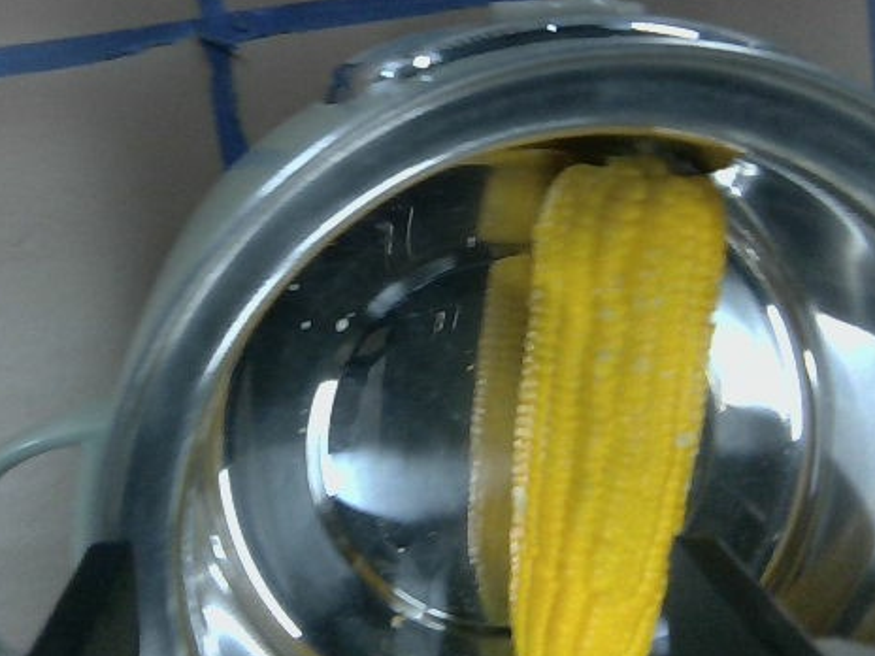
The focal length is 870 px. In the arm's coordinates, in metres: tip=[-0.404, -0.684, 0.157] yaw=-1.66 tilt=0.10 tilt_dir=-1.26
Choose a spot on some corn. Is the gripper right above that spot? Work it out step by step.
Corn: pixel (630, 234)
Where the gripper would land: (338, 404)
Error right in the picture ≈ 0.066 m
Error up in the picture ≈ 0.055 m
Picture right, in the arm's axes = (cos(yaw), sin(yaw)) = (cos(-1.66), sin(-1.66)) = (-0.089, -0.996)
Picture up, in the arm's axes = (-sin(yaw), cos(yaw)) = (0.996, -0.089)
Move = error right × picture right + error up × picture up = 0.066 × (-0.089, -0.996) + 0.055 × (0.996, -0.089) = (0.049, -0.071) m
Goal = tip + move = (-0.404, -0.684) + (0.049, -0.071) = (-0.355, -0.755) m
Length of the move = √(0.049² + (-0.071)²) = 0.086 m
Lined up (within 0.02 m)? 0.086 ≥ 0.02, so no
